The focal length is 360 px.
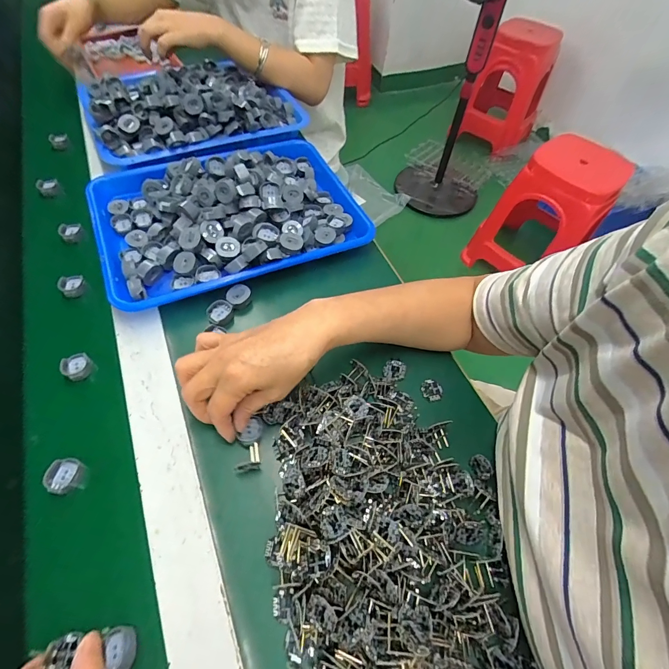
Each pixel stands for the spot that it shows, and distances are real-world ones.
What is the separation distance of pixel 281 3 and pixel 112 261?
571 mm

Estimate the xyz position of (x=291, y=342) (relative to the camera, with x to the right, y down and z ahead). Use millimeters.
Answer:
(-37, 7, 311)

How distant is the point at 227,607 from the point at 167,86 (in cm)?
66.0

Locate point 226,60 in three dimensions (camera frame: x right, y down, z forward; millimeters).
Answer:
(-192, -486, 644)

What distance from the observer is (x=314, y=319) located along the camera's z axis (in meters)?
0.318

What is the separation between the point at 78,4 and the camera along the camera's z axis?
0.594 metres

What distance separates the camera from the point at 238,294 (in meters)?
0.428

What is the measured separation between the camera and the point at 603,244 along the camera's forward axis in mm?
267

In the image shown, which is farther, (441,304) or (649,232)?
(441,304)

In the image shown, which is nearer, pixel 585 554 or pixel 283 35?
pixel 585 554

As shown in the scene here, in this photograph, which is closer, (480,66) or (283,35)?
(283,35)

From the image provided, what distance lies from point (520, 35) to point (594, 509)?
2.169 meters

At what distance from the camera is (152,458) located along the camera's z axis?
33.8 centimetres

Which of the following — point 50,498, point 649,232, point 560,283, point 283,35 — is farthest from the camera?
point 283,35

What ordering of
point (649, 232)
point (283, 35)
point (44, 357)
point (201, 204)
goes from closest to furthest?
point (649, 232)
point (44, 357)
point (201, 204)
point (283, 35)

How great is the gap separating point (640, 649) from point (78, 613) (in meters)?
0.370

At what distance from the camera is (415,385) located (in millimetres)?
397

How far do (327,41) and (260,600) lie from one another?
812mm

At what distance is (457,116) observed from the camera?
1.424 m

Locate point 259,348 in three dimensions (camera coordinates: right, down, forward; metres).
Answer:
(-0.064, 0.012, 0.309)

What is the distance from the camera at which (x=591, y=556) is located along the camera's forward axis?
9.39 inches

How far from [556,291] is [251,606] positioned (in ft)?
1.151

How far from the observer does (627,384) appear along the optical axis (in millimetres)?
239
